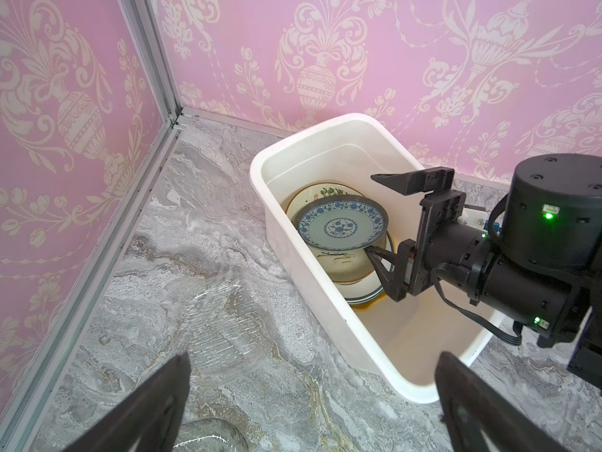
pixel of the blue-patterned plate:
<341, 227>
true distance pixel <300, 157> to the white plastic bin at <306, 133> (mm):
37
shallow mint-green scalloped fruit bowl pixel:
Not in this picture.
